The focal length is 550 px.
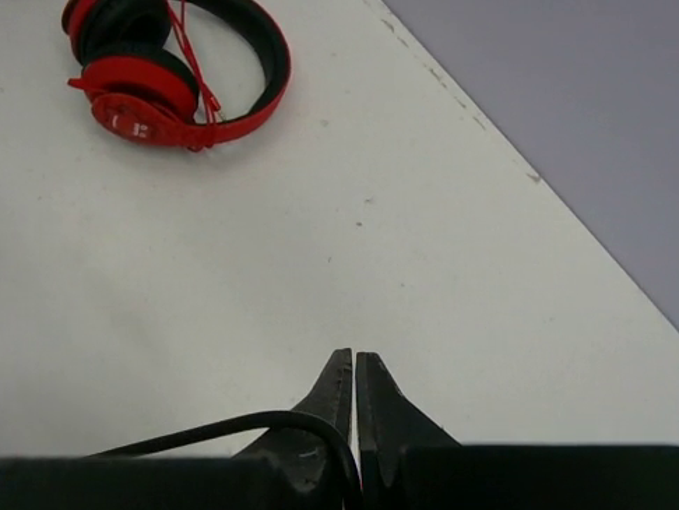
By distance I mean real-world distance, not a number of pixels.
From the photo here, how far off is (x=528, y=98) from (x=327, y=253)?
26.2 cm

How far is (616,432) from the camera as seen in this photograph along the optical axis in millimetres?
529

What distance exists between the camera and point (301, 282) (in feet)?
1.601

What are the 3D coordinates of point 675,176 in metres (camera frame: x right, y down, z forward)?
(0.307, -0.072, 0.489)

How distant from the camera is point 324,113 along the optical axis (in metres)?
0.547

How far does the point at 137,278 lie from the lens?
0.452 m

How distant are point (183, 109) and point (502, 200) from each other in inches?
12.93

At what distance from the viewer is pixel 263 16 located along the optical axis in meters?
0.518

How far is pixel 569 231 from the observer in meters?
0.589

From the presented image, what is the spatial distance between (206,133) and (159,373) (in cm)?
19.7

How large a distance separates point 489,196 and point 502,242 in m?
0.051

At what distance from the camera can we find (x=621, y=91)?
47.9 cm

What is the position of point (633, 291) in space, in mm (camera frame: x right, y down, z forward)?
(324, 40, 589)

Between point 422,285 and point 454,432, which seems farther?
point 422,285

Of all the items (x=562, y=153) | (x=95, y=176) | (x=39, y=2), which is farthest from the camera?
(x=562, y=153)

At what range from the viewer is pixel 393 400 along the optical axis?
0.103 meters

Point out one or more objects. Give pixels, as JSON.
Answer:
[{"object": "cable", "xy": [228, 425]}]

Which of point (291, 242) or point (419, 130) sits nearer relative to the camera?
point (291, 242)
